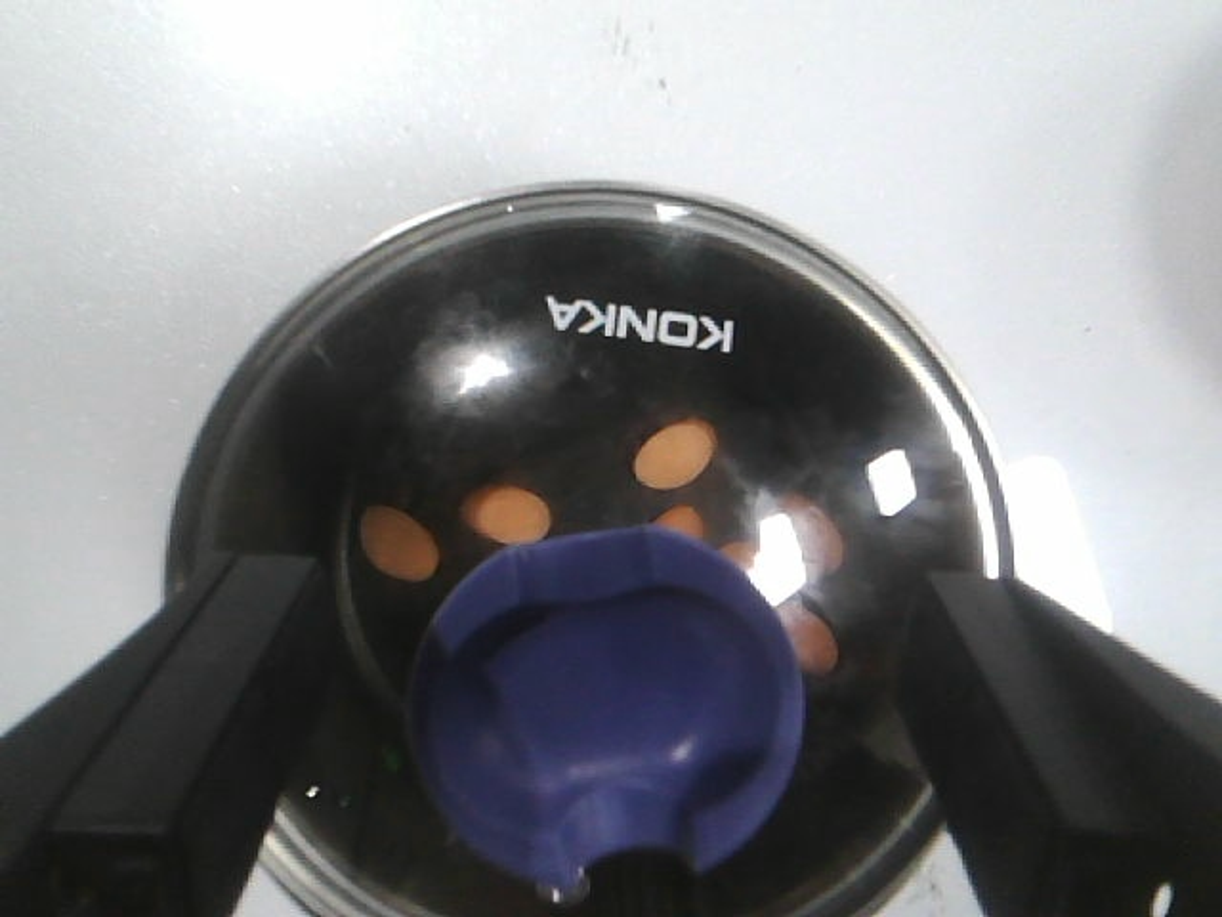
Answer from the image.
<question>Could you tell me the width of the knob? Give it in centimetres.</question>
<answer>6 centimetres</answer>
